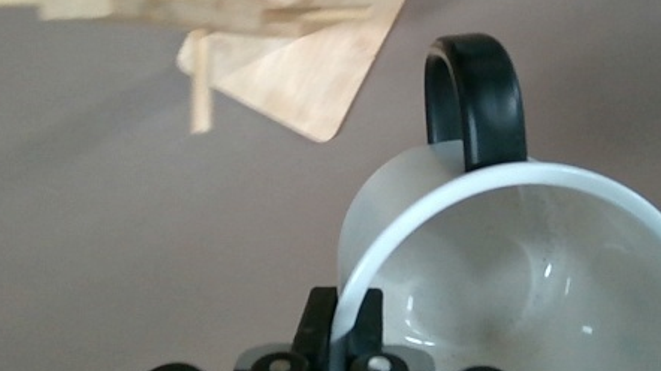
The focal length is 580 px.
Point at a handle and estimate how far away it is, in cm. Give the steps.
Location: (473, 93)
Edges: (467, 35), (479, 168)
Size in pixels = √((479 − 467)² + (168 − 35)²) = 134 px
Physical size ≈ 3.5 cm
Distance from the camera = focal length × physical size ÷ size in pixels = 580 × 3.5 ÷ 134 = 15.1 cm
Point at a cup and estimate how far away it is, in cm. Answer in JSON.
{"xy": [536, 271], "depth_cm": 21.2}
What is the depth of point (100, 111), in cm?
55.1
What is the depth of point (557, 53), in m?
0.517
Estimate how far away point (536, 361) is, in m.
0.202
